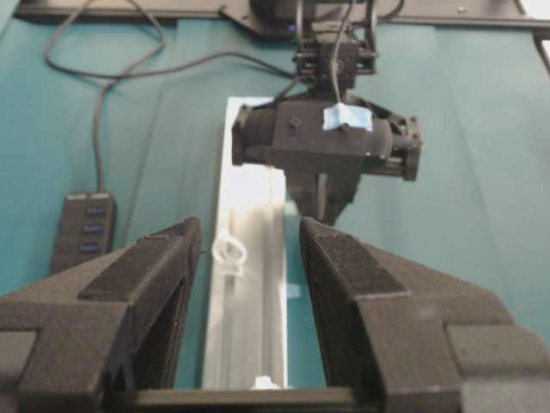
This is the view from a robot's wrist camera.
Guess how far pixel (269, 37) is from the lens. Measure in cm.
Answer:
approximately 69.4 centimeters
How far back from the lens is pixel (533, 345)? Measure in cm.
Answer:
approximately 7.1 centimeters
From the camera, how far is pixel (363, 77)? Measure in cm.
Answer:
approximately 65.6 centimeters
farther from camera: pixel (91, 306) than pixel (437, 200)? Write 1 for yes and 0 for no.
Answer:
0
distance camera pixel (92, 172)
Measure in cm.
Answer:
approximately 55.5 centimeters
